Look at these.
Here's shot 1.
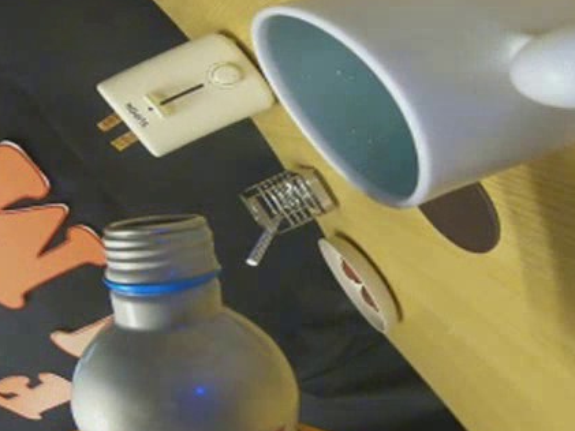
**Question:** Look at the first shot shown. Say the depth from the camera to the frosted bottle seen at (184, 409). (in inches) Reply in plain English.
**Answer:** From the lens, the frosted bottle seen at (184, 409) is about 3.6 inches away.

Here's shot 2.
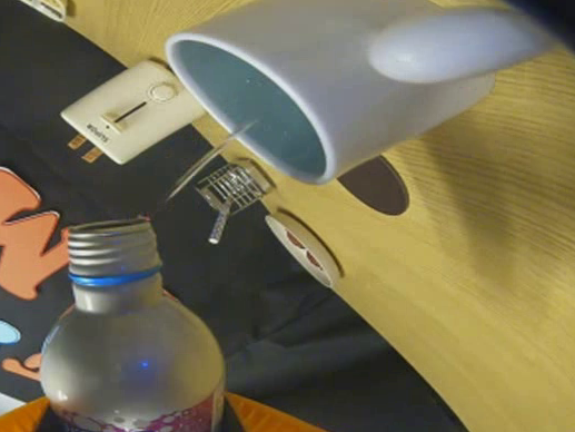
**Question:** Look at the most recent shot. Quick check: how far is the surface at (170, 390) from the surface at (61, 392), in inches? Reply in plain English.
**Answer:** The surface at (170, 390) and the surface at (61, 392) are 1.3 inches apart.

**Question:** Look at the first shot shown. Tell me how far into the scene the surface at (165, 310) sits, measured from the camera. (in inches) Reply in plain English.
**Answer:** Judging by eye, the surface at (165, 310) is 3.9 inches from the camera.

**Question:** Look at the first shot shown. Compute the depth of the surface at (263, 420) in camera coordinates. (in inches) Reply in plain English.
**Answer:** The surface at (263, 420) sits 3.9 inches from the camera.

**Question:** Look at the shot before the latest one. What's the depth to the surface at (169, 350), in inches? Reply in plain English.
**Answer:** The surface at (169, 350) lies at roughly 3.9 inches from the camera.

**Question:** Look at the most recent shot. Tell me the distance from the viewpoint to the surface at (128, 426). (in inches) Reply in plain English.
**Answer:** The depth of the surface at (128, 426) is 3.2 inches.

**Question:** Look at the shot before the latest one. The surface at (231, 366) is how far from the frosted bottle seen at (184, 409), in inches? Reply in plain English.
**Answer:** distance from the frosted bottle seen at (184, 409) to the surface at (231, 366) is roughly 0.7 inches

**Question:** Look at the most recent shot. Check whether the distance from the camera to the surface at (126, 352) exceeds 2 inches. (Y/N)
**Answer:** Y

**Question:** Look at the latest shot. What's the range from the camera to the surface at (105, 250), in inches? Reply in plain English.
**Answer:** Relative to the camera, the surface at (105, 250) sits at a depth of 3.6 inches.

